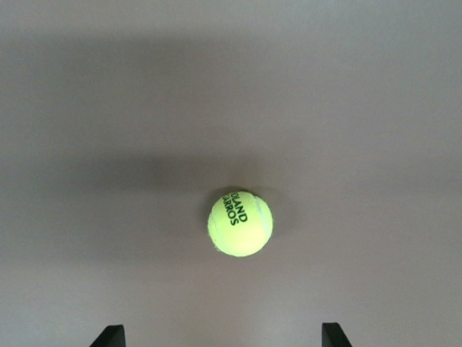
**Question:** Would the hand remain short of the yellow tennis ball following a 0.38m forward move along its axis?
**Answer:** No

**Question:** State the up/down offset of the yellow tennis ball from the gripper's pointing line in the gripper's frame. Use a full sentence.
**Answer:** In end-effector coordinates, the vertical delta from the gripper's pointing axis to the yellow tennis ball is 0.031m up.

